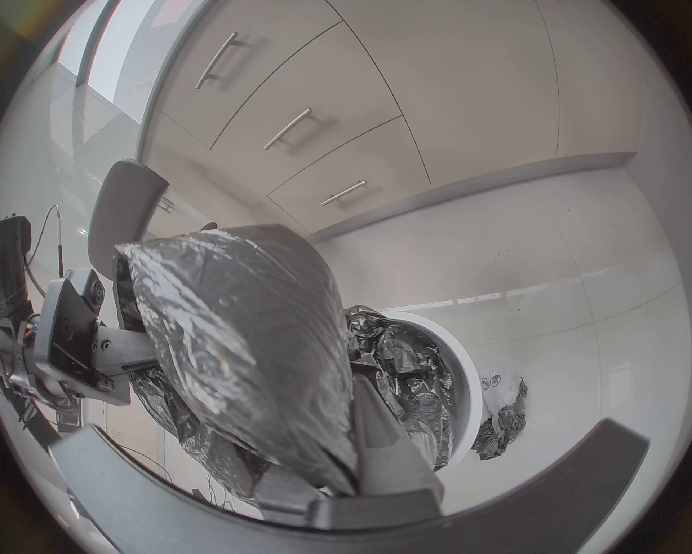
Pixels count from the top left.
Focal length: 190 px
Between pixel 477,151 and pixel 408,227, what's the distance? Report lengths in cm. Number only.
31.0

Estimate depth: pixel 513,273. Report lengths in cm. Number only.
35.7

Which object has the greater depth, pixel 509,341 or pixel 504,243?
pixel 504,243

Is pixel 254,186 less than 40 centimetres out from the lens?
No.

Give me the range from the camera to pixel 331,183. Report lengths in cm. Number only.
49.2

